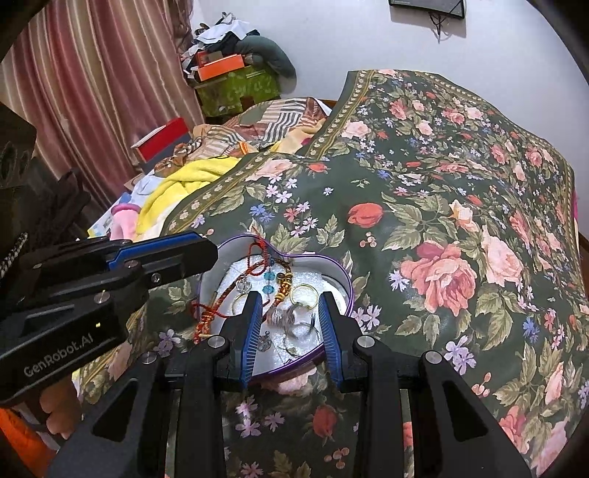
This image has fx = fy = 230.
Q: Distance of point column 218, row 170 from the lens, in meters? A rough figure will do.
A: 0.37 m
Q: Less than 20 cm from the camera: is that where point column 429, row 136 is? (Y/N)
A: N
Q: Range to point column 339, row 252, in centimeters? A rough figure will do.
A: 17 cm
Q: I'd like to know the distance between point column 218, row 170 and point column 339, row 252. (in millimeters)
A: 291 mm
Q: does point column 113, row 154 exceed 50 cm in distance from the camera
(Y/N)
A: Y
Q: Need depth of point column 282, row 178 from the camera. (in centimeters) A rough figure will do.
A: 23 cm
